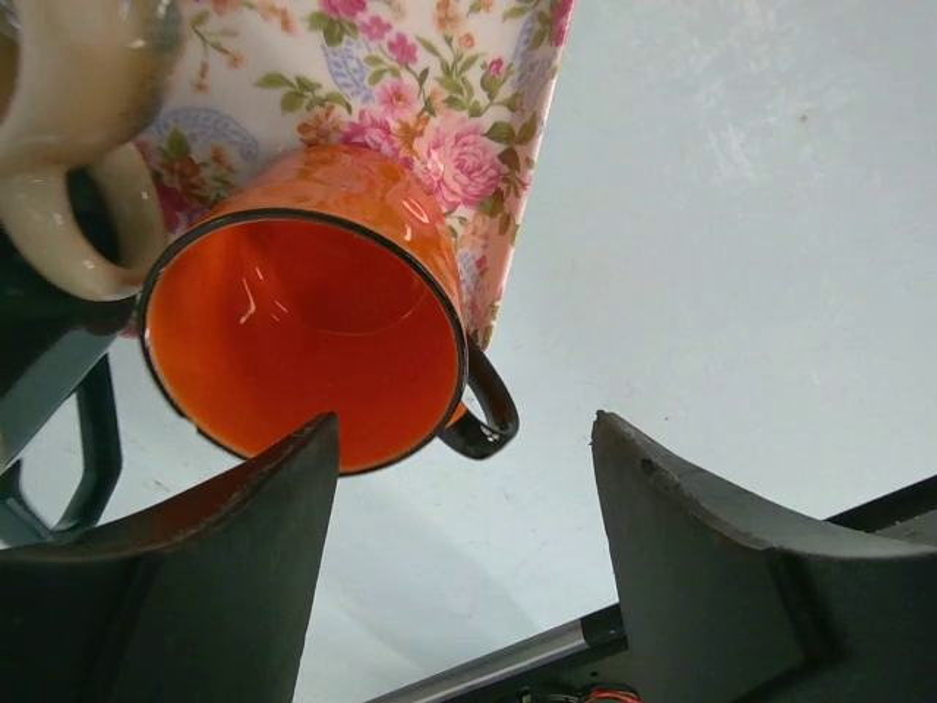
Input: A pointer held at the orange mug located at 303,303 should indicate the handle located at 473,438. Which way in the image does it aim horizontally, left or right?
Output: Right.
Input: Drag the orange mug located at 303,303 horizontally toward the nearest side edge of the frame. Which of its sides is at the back, right or left?
Output: Right.
Input: With a gradient filter shading the upper part of the frame, which of the handle located at 473,438 or the orange mug located at 303,303 receives heavier shading?
Output: The orange mug.
